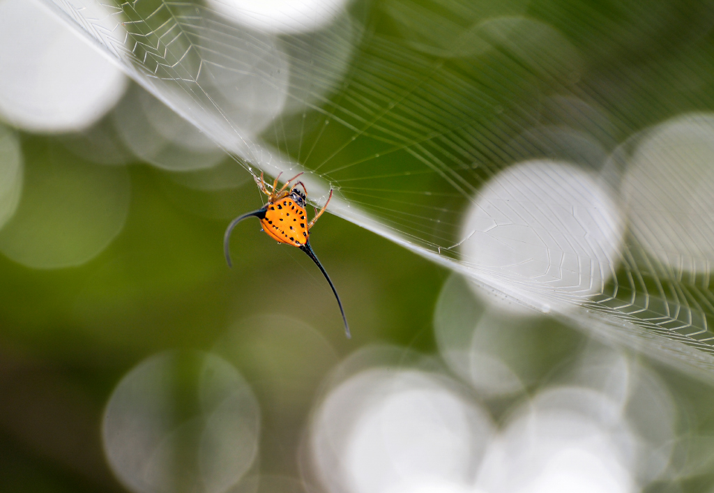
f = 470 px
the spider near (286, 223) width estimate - 1.9 centimetres
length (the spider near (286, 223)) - 2.8 centimetres
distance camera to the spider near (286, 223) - 6.9 centimetres
